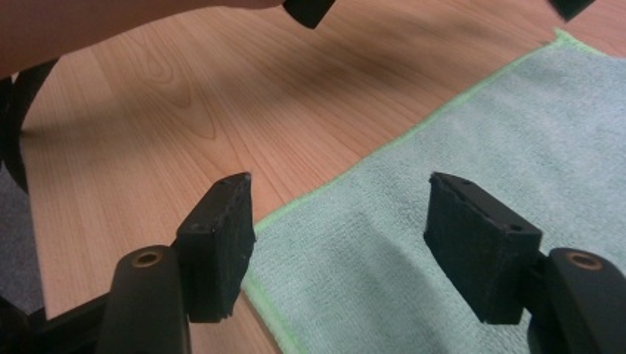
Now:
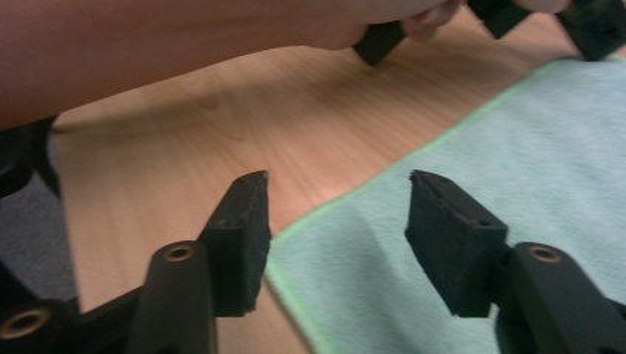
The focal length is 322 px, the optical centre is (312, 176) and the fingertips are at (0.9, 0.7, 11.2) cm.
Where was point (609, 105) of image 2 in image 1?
[574, 97]
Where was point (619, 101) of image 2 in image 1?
[582, 93]
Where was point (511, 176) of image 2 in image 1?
[478, 168]
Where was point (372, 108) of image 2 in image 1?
[344, 104]
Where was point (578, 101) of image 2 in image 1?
[546, 94]
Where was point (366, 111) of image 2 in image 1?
[338, 107]
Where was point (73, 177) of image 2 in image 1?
[41, 178]
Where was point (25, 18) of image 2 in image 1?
out of view
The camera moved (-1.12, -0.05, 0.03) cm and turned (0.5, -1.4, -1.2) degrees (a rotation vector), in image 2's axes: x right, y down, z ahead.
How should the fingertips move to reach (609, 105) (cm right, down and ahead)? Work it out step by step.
Same point in image 1: (574, 97)
Lens distortion: small
Without the rotation = (574, 97) rotated by (-0.5, 1.4, 1.2) degrees = (588, 104)
Disparity in x = 588 - 609 = -21 px
Pixels from centre = 588 - 312 = 276 px
Depth = (focal length * move right - pixels from centre * move ahead) / disparity = (322 * (-1.12) - 276 * 0.03) / (-21) = (-360.64 - 8.28) / (-21) = -368.92 / (-21) = 17.6 cm
Right of the camera ~ 16.4 cm
Down from the camera ~ -3.9 cm
Offset = (right, down, depth) - fingertips = (16.4, -3.9, 17.6) - (0.9, 0.7, 11.2) = (15.5, -4.6, 6.4) cm
Between the fingers? no
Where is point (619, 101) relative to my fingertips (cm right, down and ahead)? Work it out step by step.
Same point in image 1: (582, 93)
Lens distortion: small
Without the rotation = (582, 93) rotated by (-0.5, 1.4, 1.2) degrees = (597, 100)
Disparity in x = 597 - 619 = -22 px
Pixels from centre = 597 - 312 = 285 px
Depth = (focal length * move right - pixels from centre * move ahead) / disparity = (322 * (-1.12) - 285 * 0.03) / (-22) = (-360.64 - 8.55) / (-22) = -369.19 / (-22) = 16.8 cm
Right of the camera = (x - centre x) * depth / focal length = (619 - 312) * 16.8 / 322 = 16.0 cm
Down from the camera = (y - centre y) * depth / focal length = (101 - 176) * 16.8 / 322 = -3.9 cm
Offset = (right, down, depth) - fingertips = (16.0, -3.9, 16.8) - (0.9, 0.7, 11.2) = (15.1, -4.6, 5.6) cm
Between the fingers? no
